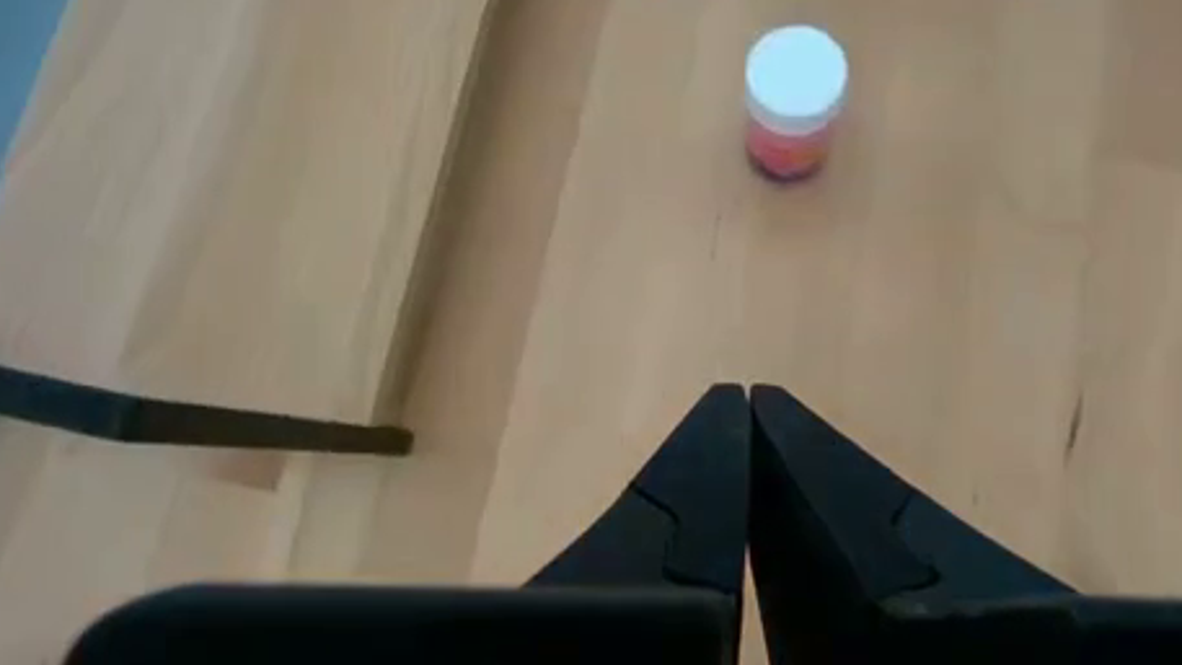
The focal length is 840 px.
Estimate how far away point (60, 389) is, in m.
0.198
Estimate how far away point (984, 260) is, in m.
0.373
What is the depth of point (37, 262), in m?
0.354
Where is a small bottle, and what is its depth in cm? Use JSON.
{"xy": [797, 60], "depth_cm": 32.3}
